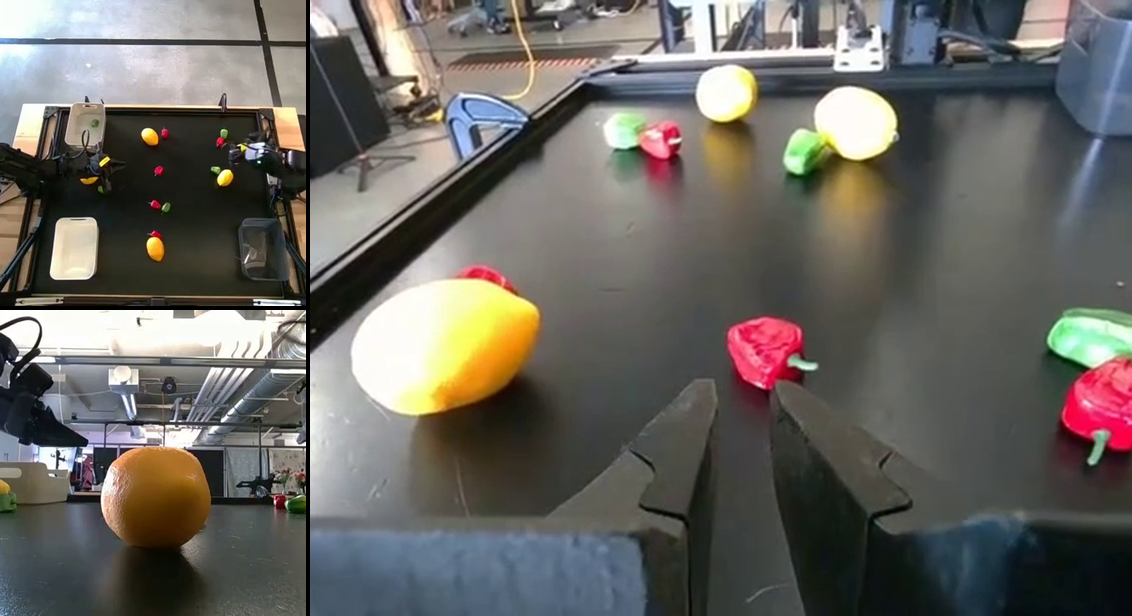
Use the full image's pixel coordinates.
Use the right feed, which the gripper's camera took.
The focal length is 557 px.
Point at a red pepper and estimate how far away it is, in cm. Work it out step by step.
Location: (767, 349)
Endpoints: (734, 365), (802, 336)
Size in pixels = √((802 - 734)² + (365 - 336)²) = 74 px
Real size ≈ 3.3 cm
Depth = focal length × real size / size in pixels = 557 × 3.3 / 74 = 24.8 cm
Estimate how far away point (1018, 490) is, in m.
0.20
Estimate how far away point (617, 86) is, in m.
0.63
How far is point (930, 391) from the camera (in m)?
0.24
